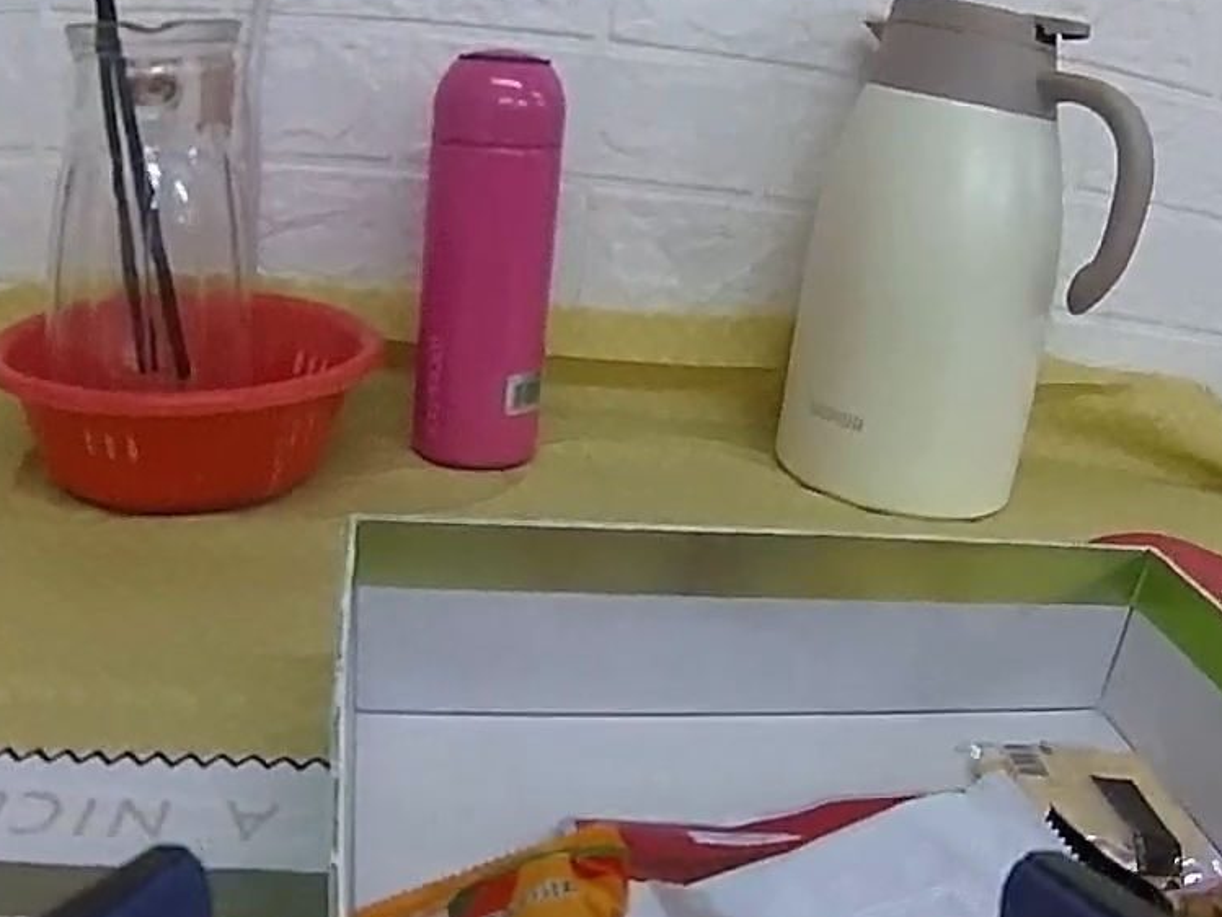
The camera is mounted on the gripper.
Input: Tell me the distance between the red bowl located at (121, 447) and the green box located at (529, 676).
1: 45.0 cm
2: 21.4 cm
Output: 2
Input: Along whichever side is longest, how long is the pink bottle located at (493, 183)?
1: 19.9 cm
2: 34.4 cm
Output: 1
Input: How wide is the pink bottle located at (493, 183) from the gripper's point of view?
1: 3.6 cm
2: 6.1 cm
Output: 2
